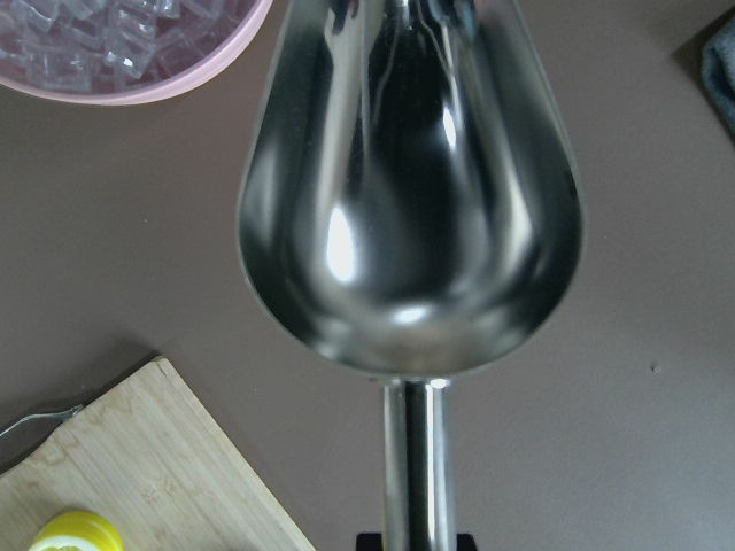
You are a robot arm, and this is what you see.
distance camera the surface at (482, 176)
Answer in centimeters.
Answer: Approx. 12.5 centimeters
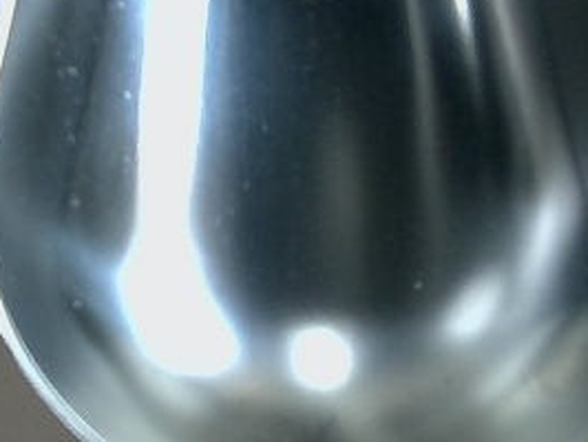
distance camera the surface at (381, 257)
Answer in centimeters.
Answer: Approx. 16.3 centimeters
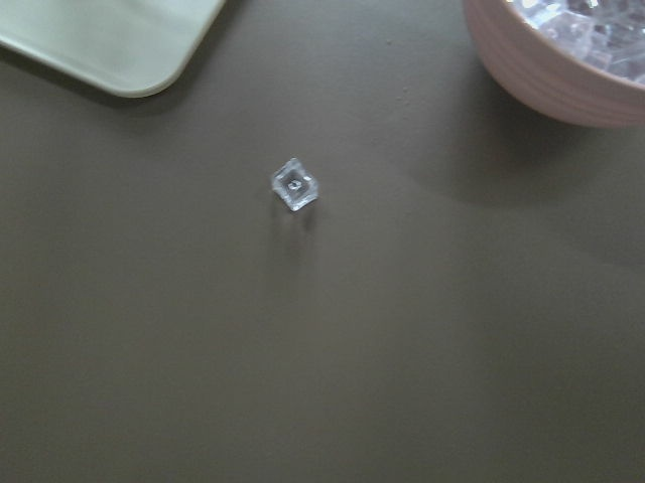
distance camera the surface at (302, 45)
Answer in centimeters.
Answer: Approx. 33.4 centimeters
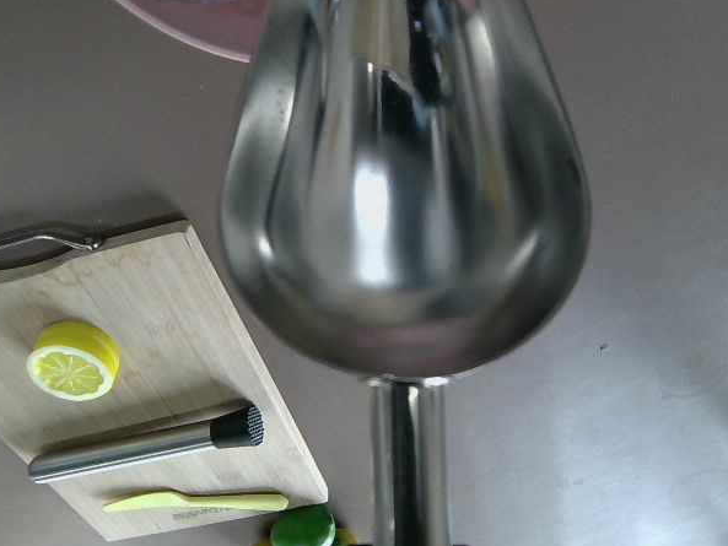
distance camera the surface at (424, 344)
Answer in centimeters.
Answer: Approx. 11.5 centimeters
